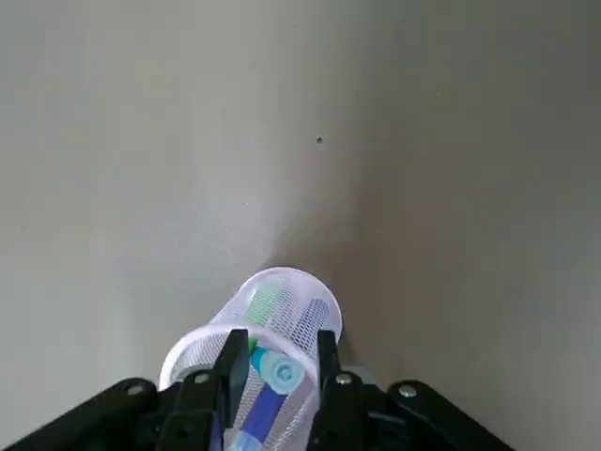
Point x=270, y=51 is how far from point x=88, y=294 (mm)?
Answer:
242 millimeters
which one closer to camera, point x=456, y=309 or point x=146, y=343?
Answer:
point x=456, y=309
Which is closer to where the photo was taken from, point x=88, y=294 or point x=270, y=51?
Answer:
point x=270, y=51
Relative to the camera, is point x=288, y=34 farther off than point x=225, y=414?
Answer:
yes
